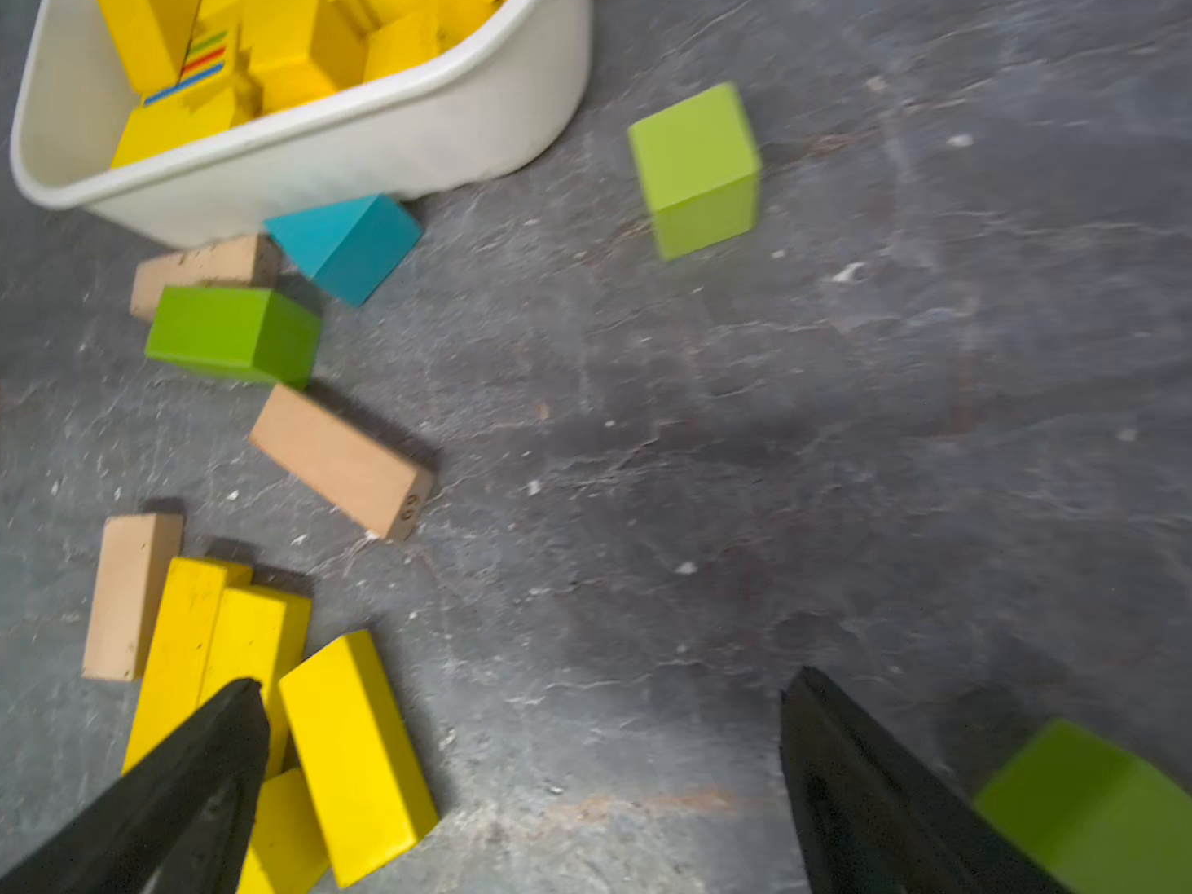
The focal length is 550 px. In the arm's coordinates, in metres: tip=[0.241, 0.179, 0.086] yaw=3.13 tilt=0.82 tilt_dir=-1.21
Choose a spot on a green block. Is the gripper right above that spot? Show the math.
Green block: at (1117, 825)
Spot straight below the gripper: (611, 664)
Error right in the image ≈ 0.098 m
Error up in the image ≈ -0.017 m
Image right, in the arm's axes = (cos(yaw), sin(yaw)) = (cos(3.13), sin(3.13)) = (-1.000, 0.012)
Image up, in the arm's axes = (-sin(yaw), cos(yaw)) = (-0.012, -1.000)
Move = error right * image right + error up * image up = 0.098 * (-1.000, 0.012) + (-0.017) * (-0.012, -1.000) = (-0.098, 0.018) m
Goal = tip + move = (0.241, 0.179) + (-0.098, 0.018) = (0.143, 0.197) m
Distance to move = sqrt((-0.098)^2 + 0.018^2) = 0.100 m
Lined up (within 0.02 m)? 0.100 >= 0.02, so no
